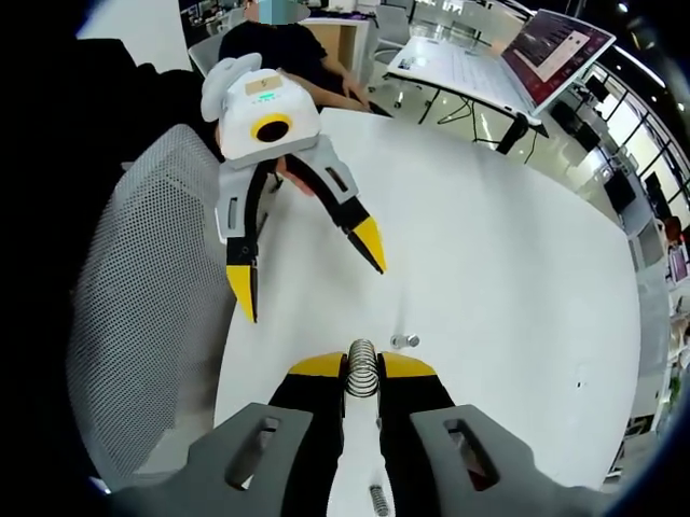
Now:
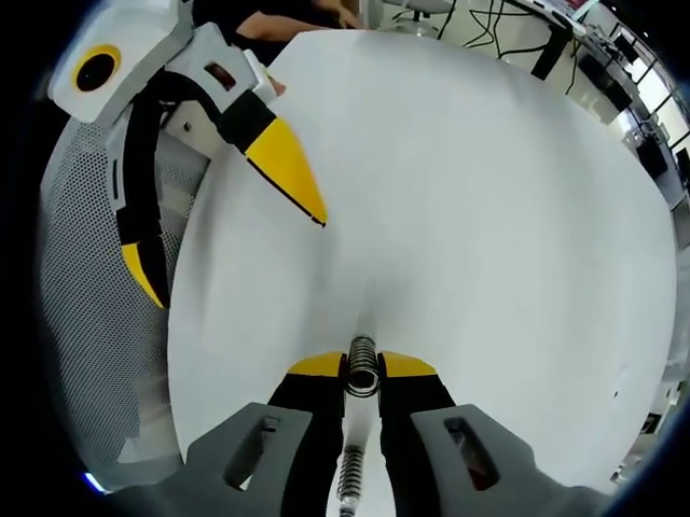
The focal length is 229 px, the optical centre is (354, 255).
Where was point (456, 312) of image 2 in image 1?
[439, 315]
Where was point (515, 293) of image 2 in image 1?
[475, 304]
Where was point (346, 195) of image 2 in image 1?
hidden
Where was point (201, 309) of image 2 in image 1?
[266, 315]
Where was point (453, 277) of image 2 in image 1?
[436, 294]
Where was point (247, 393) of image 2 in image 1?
hidden
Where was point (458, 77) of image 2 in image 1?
[443, 160]
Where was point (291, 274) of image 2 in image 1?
[341, 291]
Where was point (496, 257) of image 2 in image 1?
[462, 283]
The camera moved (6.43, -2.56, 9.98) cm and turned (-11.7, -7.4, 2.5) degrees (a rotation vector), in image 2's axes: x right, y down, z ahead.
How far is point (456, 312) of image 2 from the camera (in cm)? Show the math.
Match in image 1: (439, 315)
Lens distortion: too large to triangulate
Depth ≈ 14.7 cm
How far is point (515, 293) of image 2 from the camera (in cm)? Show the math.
Match in image 1: (475, 304)
Lens distortion: too large to triangulate
Depth ≈ 14.6 cm
